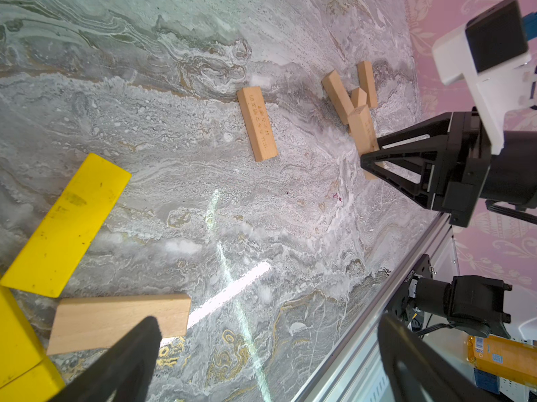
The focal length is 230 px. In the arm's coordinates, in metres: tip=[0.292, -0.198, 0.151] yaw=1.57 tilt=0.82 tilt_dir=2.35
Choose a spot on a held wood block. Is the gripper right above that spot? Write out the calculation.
Held wood block: pixel (362, 132)
Spot straight below the gripper: (177, 266)
Gap right in the image ≈ 0.163 m
Gap up in the image ≈ 0.126 m
Image right, in the arm's axes = (cos(yaw), sin(yaw)) = (cos(1.57), sin(1.57)) = (0.001, 1.000)
Image up, in the arm's axes = (-sin(yaw), cos(yaw)) = (-1.000, 0.001)
Move = gap right · image right + gap up · image up = 0.163 · (0.001, 1.000) + 0.126 · (-1.000, 0.001) = (-0.126, 0.163) m
Target = tip + move = (0.292, -0.198) + (-0.126, 0.163) = (0.166, -0.035) m
Distance to move = √((-0.126)² + 0.163²) = 0.206 m
Lined up (within 0.02 m)? 0.206 ≥ 0.02, so no
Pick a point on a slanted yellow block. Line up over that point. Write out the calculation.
Slanted yellow block: pixel (67, 226)
Spot straight below the gripper: (177, 266)
Gap right in the image ≈ -0.076 m
Gap up in the image ≈ 0.037 m
Image right, in the arm's axes = (cos(yaw), sin(yaw)) = (cos(1.57), sin(1.57)) = (0.001, 1.000)
Image up, in the arm's axes = (-sin(yaw), cos(yaw)) = (-1.000, 0.001)
Move = gap right · image right + gap up · image up = -0.076 · (0.001, 1.000) + 0.037 · (-1.000, 0.001) = (-0.037, -0.076) m
Target = tip + move = (0.292, -0.198) + (-0.037, -0.076) = (0.255, -0.274) m
Distance to move = √((-0.037)² + (-0.076)²) = 0.085 m
Lined up before the move (within 0.02 m)? 0.085 ≥ 0.02, so no
